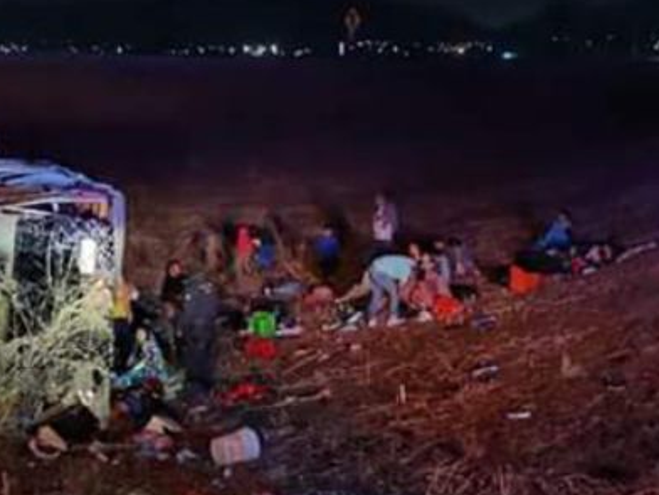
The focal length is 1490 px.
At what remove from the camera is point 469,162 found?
33.6 meters

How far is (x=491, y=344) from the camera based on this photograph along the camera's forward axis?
13654 mm

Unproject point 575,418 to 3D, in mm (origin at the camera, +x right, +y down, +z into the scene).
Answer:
(1779, 1241, 11007)

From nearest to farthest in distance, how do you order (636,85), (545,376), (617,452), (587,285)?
(617,452) → (545,376) → (587,285) → (636,85)

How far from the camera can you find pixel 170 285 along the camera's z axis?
1479 cm

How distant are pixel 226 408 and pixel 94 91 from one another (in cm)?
5024

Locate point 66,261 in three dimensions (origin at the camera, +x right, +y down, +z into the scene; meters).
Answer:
(-1.98, 0.11, 11.16)

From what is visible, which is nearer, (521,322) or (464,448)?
(464,448)

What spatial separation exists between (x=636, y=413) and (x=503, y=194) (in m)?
14.7

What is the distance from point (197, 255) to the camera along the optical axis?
18.4 meters

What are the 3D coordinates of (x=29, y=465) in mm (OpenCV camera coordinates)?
(-2134, 1550, 10468)

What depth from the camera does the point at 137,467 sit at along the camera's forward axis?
1058 cm

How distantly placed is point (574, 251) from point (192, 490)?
8.39m

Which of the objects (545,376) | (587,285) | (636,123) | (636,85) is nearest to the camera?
(545,376)

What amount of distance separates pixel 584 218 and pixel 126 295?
32.3 feet

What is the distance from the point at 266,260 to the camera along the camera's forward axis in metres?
18.0

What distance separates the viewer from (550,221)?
20.6 meters

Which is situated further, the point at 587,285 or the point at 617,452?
the point at 587,285

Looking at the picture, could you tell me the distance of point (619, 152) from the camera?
99.5 ft

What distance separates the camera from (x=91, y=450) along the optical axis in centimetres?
1082

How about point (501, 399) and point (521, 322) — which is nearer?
point (501, 399)

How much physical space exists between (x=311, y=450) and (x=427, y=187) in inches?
691

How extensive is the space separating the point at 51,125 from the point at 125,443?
3402 centimetres
